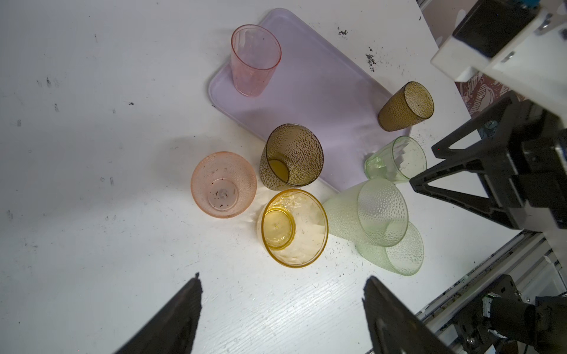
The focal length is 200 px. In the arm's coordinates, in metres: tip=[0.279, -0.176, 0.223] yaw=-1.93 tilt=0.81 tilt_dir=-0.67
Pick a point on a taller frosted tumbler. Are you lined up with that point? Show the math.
Taller frosted tumbler: at (258, 44)
Going straight down, the gripper lands at: (234, 254)
Offset right in the image ≈ 0.012 m
Offset up in the image ≈ 0.298 m
Image right, in the arm's axes = (cos(yaw), sin(yaw)) = (cos(-1.93), sin(-1.93)) = (-0.352, -0.936)
Image up, in the arm's axes = (-sin(yaw), cos(yaw)) = (0.936, -0.352)
Move = offset right × image right + offset up × image up = 0.012 × (-0.352, -0.936) + 0.298 × (0.936, -0.352) = (0.275, -0.116) m
Goal = tip + move = (0.279, -0.176) + (0.275, -0.116) = (0.554, -0.292) m
Distance to move = √(0.275² + (-0.116)²) = 0.298 m
Lined up (within 0.02 m)? 0.298 ≥ 0.02, so no
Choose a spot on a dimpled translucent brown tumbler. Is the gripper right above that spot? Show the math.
Dimpled translucent brown tumbler: at (408, 107)
Going straight down, the gripper lands at: (234, 254)
Offset right in the image ≈ 0.281 m
Offset up in the image ≈ 0.230 m
Image right, in the arm's axes = (cos(yaw), sin(yaw)) = (cos(-1.93), sin(-1.93)) = (-0.352, -0.936)
Image up, in the arm's axes = (-sin(yaw), cos(yaw)) = (0.936, -0.352)
Move = offset right × image right + offset up × image up = 0.281 × (-0.352, -0.936) + 0.230 × (0.936, -0.352) = (0.116, -0.344) m
Goal = tip + move = (0.279, -0.176) + (0.116, -0.344) = (0.395, -0.520) m
Distance to move = √(0.116² + (-0.344)²) = 0.363 m
Lined up (within 0.02 m)? 0.363 ≥ 0.02, so no
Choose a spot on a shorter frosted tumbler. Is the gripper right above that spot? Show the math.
Shorter frosted tumbler: at (367, 210)
Going straight down, the gripper lands at: (234, 254)
Offset right in the image ≈ 0.140 m
Offset up in the image ≈ 0.051 m
Image right, in the arm's axes = (cos(yaw), sin(yaw)) = (cos(-1.93), sin(-1.93)) = (-0.352, -0.936)
Image up, in the arm's axes = (-sin(yaw), cos(yaw)) = (0.936, -0.352)
Move = offset right × image right + offset up × image up = 0.140 × (-0.352, -0.936) + 0.051 × (0.936, -0.352) = (-0.002, -0.149) m
Goal = tip + move = (0.279, -0.176) + (-0.002, -0.149) = (0.277, -0.325) m
Distance to move = √((-0.002)² + (-0.149)²) = 0.149 m
Lined up (within 0.02 m)? 0.149 ≥ 0.02, so no
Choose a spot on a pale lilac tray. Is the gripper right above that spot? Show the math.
Pale lilac tray: at (322, 93)
Going straight down, the gripper lands at: (234, 254)
Offset right in the image ≈ 0.154 m
Offset up in the image ≈ 0.284 m
Image right, in the arm's axes = (cos(yaw), sin(yaw)) = (cos(-1.93), sin(-1.93)) = (-0.352, -0.936)
Image up, in the arm's axes = (-sin(yaw), cos(yaw)) = (0.936, -0.352)
Move = offset right × image right + offset up × image up = 0.154 × (-0.352, -0.936) + 0.284 × (0.936, -0.352) = (0.212, -0.244) m
Goal = tip + move = (0.279, -0.176) + (0.212, -0.244) = (0.491, -0.420) m
Distance to move = √(0.212² + (-0.244)²) = 0.323 m
Lined up (within 0.02 m)? 0.323 ≥ 0.02, so no
